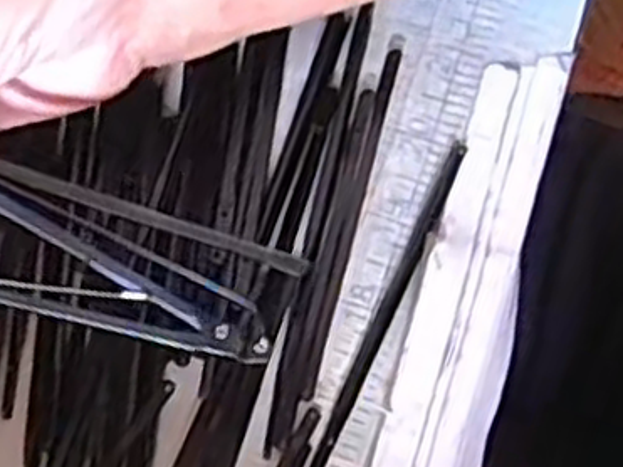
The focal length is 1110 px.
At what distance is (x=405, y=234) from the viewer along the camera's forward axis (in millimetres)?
295

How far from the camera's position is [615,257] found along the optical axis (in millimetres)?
459

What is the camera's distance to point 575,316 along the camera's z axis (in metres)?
0.452

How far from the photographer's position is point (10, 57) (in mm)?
223

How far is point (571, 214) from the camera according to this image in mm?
469

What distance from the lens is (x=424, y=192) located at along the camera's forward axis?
0.299 metres

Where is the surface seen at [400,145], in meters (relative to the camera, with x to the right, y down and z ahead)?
(0.024, -0.024, 0.304)

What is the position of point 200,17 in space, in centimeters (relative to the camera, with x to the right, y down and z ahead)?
(-2.6, -4.9, 25.4)

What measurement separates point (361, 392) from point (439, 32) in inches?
4.09

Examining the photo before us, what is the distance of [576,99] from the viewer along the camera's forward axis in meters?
0.844

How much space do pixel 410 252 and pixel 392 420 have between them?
0.045 meters

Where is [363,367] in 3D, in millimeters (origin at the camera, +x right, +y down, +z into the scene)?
(13, 34, 286)

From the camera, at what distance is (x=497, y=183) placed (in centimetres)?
30.0

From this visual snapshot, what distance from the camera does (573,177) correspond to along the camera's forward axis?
0.482 meters

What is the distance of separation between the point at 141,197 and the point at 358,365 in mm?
72

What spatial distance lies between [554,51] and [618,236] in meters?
0.171
